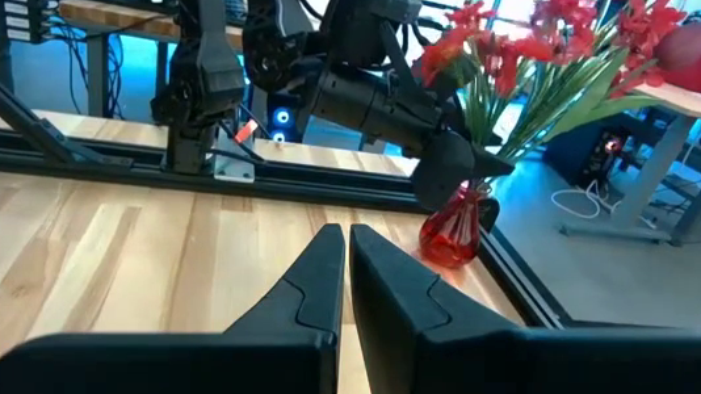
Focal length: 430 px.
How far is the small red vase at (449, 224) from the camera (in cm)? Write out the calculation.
True size ≈ 6.1 cm
Edge pixels: (424, 222), (479, 227)
Size in the image = √((479 - 424)² + (227 - 222)²) = 55 px
Distance = focal length · true size / size in the image = 430 · 6.1 / 55 = 47.7 cm
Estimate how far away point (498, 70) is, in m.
0.361
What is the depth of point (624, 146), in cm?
294.8
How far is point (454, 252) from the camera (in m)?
0.487
